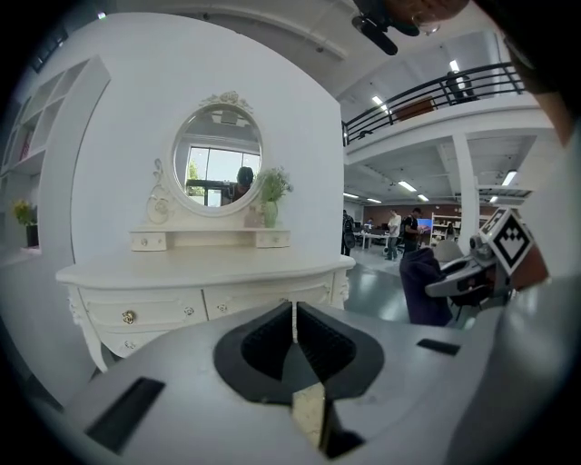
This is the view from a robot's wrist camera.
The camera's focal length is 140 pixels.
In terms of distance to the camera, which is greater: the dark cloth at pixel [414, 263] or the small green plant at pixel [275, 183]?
The small green plant.
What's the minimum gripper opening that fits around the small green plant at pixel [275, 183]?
Approx. 0.136 m.
